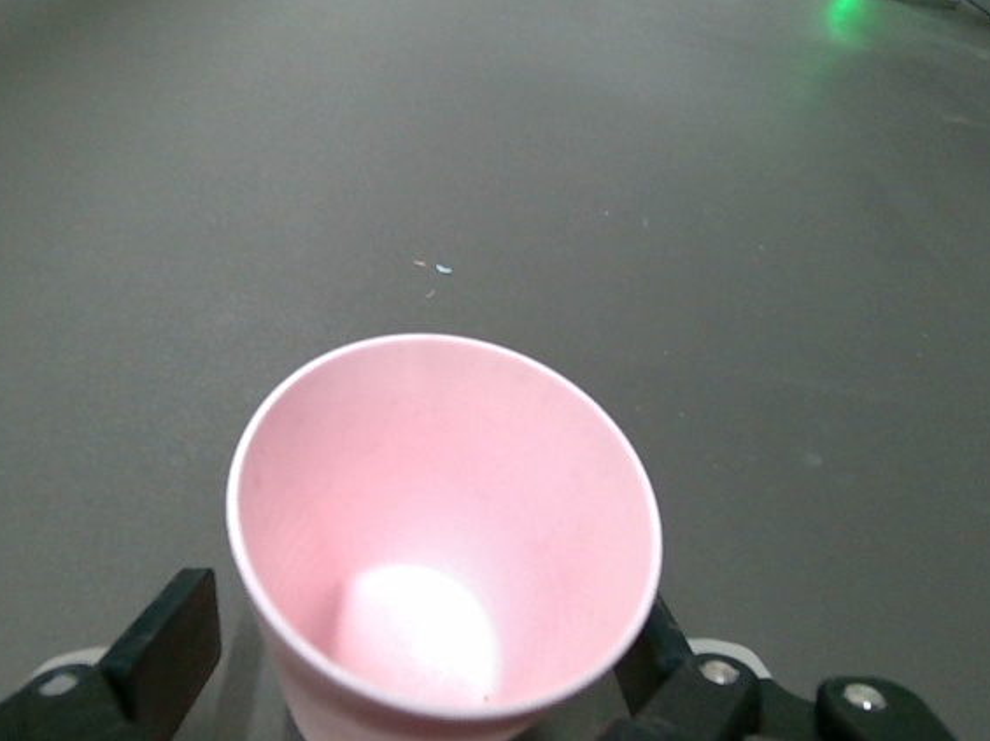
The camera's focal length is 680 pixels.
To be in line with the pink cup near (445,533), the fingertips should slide 0.7 cm to the right.
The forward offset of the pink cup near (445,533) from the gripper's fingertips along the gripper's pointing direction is 0.5 cm.
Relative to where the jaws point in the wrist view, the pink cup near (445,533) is 1.8 cm up.
